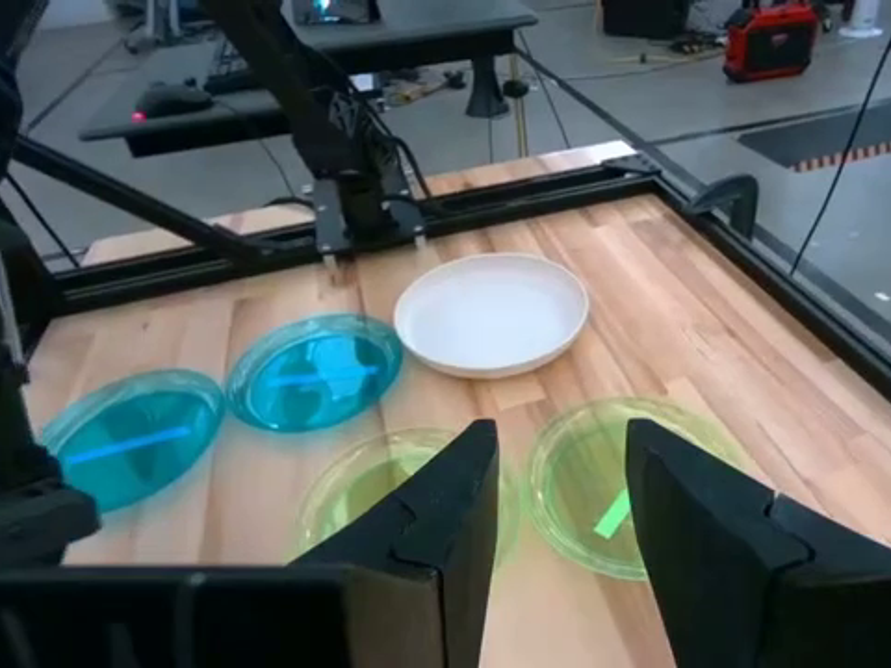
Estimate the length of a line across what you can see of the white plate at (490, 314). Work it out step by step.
Physical span: about 18.2 cm
Opposite edges: (394, 316), (585, 316)
Span in the image = 585 - 394 = 191 px
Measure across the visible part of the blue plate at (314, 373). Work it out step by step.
Physical span: about 15.1 cm
Opposite edges: (230, 395), (401, 352)
Span in the image = sqrt((401 - 230)^2 + (395 - 352)^2) = 176 px
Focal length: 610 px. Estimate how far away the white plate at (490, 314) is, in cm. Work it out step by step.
Distance = focal length * physical span / span in the image = 610 * 18.2 / 191 = 58.1 cm
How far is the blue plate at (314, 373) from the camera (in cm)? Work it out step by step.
Distance = focal length * physical span / span in the image = 610 * 15.1 / 176 = 52.3 cm
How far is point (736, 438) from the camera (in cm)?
45.2
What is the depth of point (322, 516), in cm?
42.1
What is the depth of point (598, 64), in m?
4.100
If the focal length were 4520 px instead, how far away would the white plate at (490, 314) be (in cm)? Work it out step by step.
Distance = focal length * physical span / span in the image = 4520 * 18.2 / 191 = 430.7 cm
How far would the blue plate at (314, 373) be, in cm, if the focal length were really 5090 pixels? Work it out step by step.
Distance = focal length * physical span / span in the image = 5090 * 15.1 / 176 = 436.7 cm
